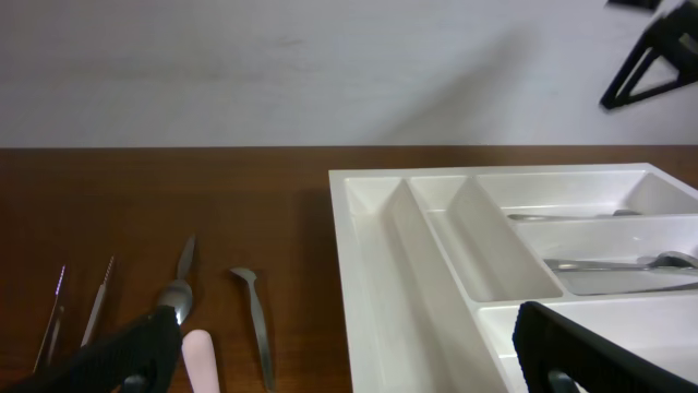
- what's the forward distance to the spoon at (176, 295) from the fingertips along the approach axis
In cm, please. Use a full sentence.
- The forward distance from the fingertips along the gripper's pointing direction to the spoon at (176, 295) is 16.7 cm.
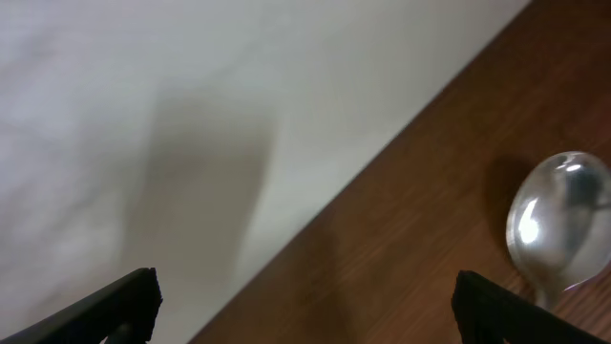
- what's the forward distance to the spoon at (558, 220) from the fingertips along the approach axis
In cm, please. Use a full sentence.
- The forward distance from the fingertips along the gripper's pointing direction to the spoon at (558, 220) is 6.5 cm.
